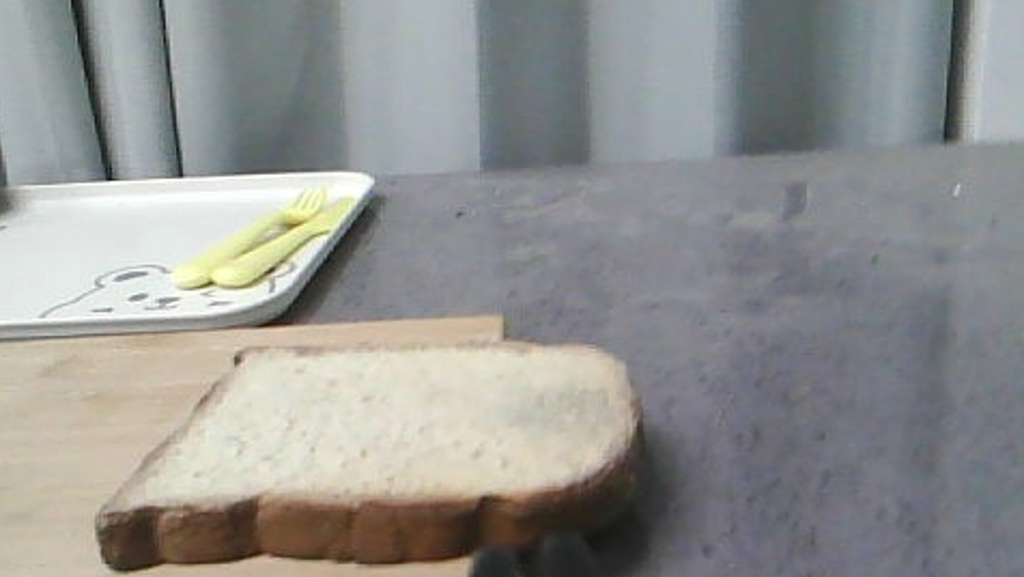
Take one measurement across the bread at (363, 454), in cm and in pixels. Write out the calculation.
Real size ≈ 13.8 cm
Edge pixels: (143, 461), (637, 447)
Apparent size = √((637 - 143)² + (461 - 447)²) = 494 px
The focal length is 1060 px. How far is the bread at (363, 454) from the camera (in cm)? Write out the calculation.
Depth = focal length × real size / apparent size = 1060 × 13.8 / 494 = 29.6 cm
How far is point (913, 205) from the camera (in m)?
0.600
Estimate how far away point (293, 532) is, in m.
0.274
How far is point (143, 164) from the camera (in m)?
0.775
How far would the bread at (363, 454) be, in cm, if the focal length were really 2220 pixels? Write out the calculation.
Depth = focal length × real size / apparent size = 2220 × 13.8 / 494 = 62.0 cm
